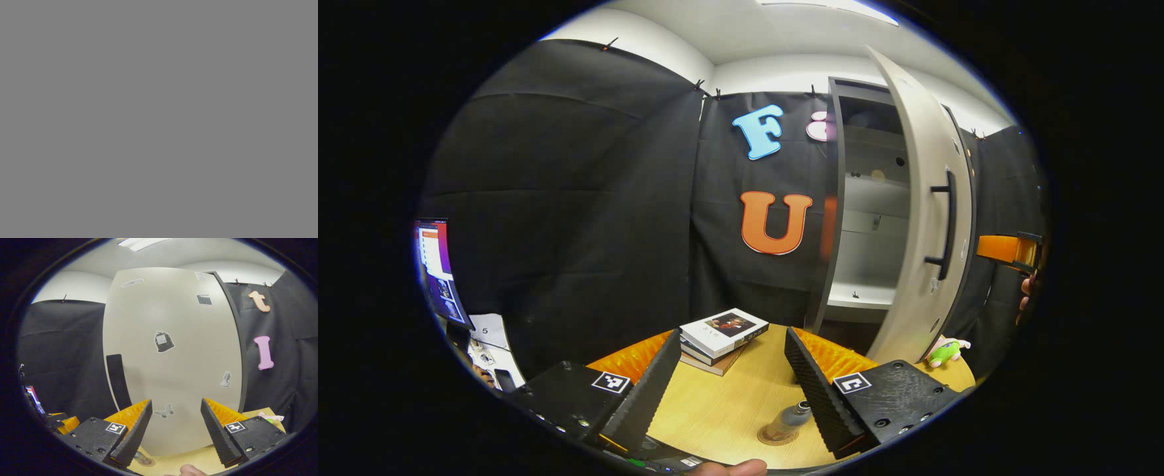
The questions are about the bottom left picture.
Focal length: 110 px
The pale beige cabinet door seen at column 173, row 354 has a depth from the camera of 10in.
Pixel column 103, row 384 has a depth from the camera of 32in.
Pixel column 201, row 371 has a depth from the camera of 10in.
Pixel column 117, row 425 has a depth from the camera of 3in.
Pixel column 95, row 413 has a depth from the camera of 29in.
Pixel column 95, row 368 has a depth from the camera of 33in.
